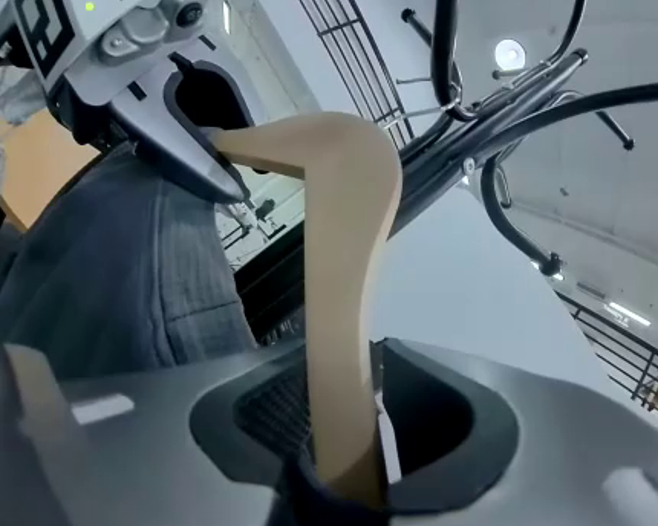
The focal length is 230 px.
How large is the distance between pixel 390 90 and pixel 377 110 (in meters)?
0.40

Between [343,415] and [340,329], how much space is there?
0.131 feet

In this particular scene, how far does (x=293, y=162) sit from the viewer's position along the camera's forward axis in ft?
0.33

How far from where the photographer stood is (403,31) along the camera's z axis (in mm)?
2429

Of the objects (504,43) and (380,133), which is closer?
(380,133)

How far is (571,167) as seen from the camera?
2630 millimetres

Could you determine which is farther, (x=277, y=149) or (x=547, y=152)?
(x=547, y=152)

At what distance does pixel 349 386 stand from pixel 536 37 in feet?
15.47

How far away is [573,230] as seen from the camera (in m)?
3.39

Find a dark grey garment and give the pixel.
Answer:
[109, 269]

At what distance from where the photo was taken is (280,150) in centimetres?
10.6

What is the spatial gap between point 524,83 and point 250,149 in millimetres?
249

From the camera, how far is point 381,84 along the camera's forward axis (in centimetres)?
283.7

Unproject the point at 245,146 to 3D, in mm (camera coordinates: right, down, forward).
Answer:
(-49, -64, 118)

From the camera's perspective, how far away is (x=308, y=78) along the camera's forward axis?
8.616 ft

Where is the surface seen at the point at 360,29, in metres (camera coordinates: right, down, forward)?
(0.329, -3.363, 2.332)

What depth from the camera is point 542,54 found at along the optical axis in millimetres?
1696

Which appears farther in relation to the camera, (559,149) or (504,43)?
(559,149)
